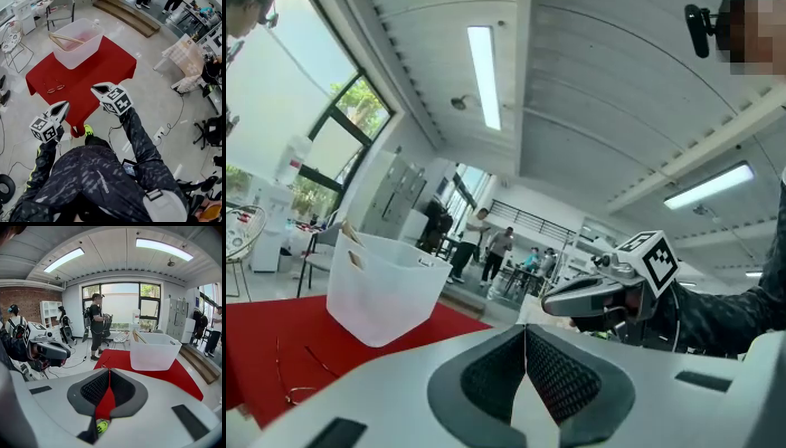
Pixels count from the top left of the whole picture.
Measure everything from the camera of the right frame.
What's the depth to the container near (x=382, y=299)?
About 0.340 meters.
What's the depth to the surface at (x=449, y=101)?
About 2.385 meters.
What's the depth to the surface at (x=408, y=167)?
About 2.633 meters.
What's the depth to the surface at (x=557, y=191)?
About 3.441 meters.
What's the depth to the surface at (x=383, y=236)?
About 2.543 meters.
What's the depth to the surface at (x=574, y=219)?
About 4.558 meters.
